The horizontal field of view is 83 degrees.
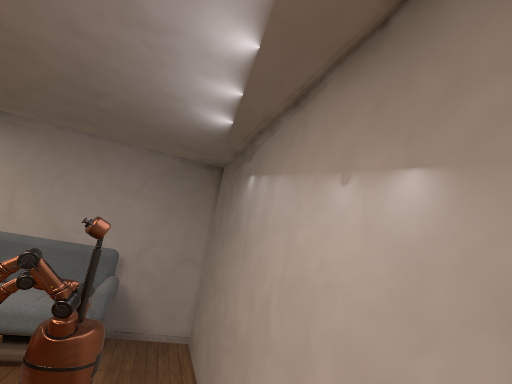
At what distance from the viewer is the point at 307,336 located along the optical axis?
141.6cm

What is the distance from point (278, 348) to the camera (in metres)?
1.669

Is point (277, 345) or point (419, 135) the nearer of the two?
point (419, 135)

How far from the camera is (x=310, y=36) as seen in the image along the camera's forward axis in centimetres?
159.6

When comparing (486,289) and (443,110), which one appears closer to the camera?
(486,289)

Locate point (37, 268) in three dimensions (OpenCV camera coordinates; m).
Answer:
(-1.143, 0.400, 1.504)

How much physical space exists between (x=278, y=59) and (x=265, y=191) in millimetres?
1101

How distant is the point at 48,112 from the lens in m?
3.738

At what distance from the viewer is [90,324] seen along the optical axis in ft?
5.784

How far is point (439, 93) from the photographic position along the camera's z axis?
39.06 inches

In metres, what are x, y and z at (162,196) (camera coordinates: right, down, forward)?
(-1.494, 0.072, 4.593)

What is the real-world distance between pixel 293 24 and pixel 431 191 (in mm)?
1137

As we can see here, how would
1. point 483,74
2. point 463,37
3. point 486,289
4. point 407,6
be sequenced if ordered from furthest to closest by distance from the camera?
point 407,6 > point 463,37 > point 483,74 > point 486,289

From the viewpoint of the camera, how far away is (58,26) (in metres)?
1.920

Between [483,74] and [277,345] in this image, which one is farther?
[277,345]

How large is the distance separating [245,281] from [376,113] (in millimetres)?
1775

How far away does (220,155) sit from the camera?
425.2 cm

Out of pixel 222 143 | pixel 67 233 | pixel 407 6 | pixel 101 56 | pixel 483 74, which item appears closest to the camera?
pixel 483 74

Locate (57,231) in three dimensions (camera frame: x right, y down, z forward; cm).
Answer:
(-282.8, 56.3, 409.5)

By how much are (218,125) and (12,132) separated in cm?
317.7

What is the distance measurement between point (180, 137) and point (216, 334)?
240.1cm

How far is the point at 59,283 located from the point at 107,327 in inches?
124.40

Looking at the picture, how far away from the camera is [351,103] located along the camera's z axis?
151.9cm
